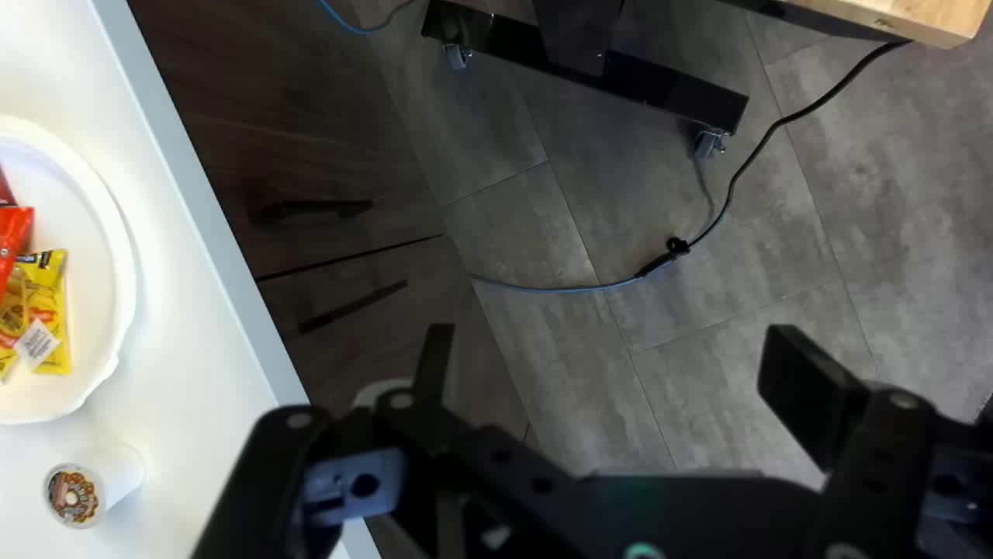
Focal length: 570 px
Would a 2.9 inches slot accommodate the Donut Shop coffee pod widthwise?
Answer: yes
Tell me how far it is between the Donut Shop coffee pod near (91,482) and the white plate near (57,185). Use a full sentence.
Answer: The Donut Shop coffee pod near (91,482) and the white plate near (57,185) sit about 8.4 inches from each other.
